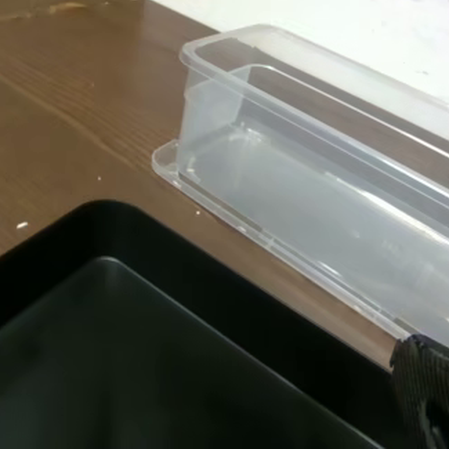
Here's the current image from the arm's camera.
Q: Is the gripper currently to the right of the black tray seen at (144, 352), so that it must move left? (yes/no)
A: Yes.
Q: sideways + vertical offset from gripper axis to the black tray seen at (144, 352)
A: Left by 21 mm, down by 106 mm.
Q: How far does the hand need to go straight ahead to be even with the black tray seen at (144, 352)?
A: ~108 mm.
